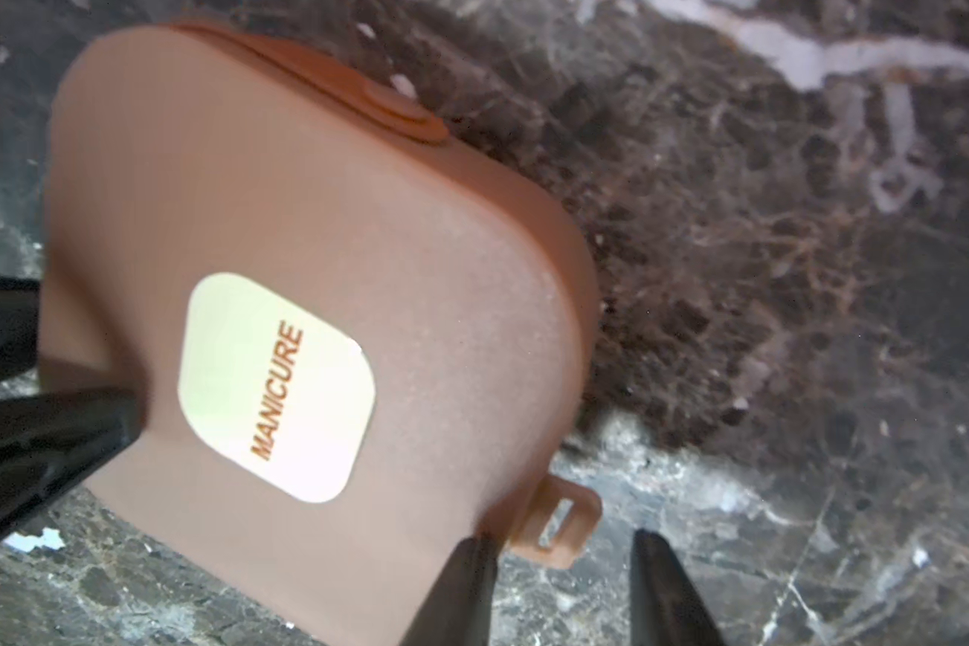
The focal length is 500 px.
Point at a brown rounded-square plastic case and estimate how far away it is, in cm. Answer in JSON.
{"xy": [237, 159], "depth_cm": 8.4}
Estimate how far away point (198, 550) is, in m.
0.115
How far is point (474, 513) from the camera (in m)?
0.093
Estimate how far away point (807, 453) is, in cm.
10.7
